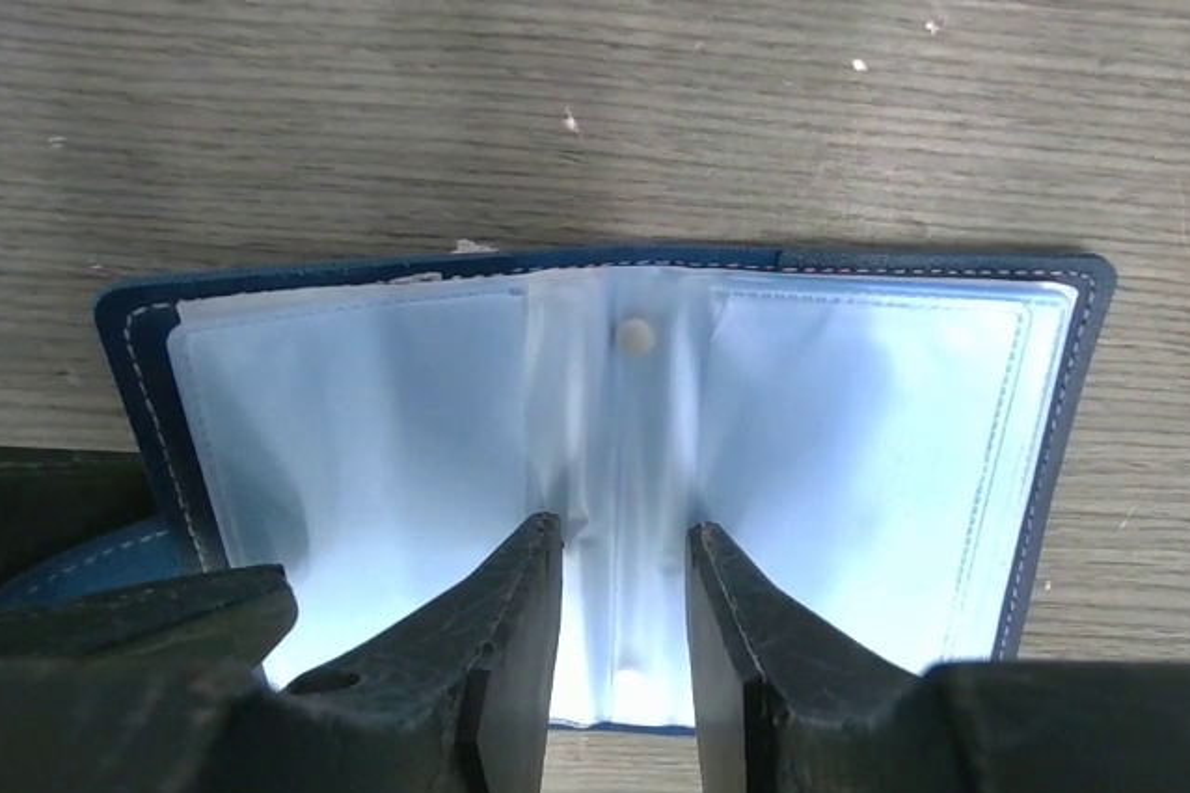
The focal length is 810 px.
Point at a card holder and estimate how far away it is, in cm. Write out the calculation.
Location: (388, 404)
Endpoints: (159, 487), (1051, 487)
Span in the image = 1051 - 159 = 892 px
Real span ~ 15.7 cm
Distance from the camera = focal length * real span / span in the image = 810 * 15.7 / 892 = 14.3 cm
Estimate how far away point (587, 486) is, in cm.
14.6
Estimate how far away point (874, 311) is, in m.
0.133
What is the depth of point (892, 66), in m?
0.123
